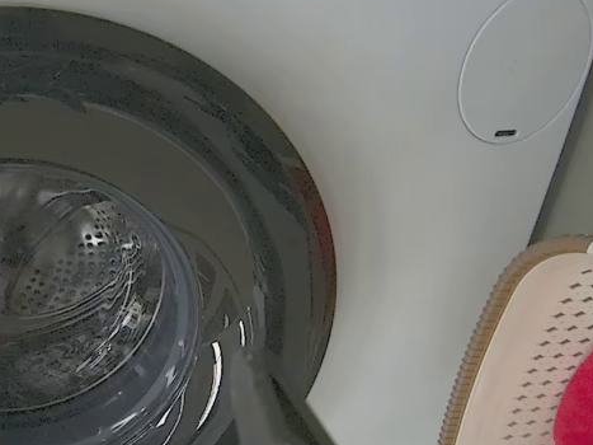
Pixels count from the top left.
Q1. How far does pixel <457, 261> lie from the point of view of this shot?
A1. 53.8 cm

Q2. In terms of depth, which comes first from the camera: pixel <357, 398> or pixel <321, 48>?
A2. pixel <321, 48>

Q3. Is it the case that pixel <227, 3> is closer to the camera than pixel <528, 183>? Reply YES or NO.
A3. YES

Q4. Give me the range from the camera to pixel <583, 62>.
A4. 49.5 cm

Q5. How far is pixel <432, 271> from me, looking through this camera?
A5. 53.2 cm

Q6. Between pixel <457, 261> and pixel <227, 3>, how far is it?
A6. 27.6 cm

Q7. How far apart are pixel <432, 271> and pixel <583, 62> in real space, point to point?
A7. 17.0 cm

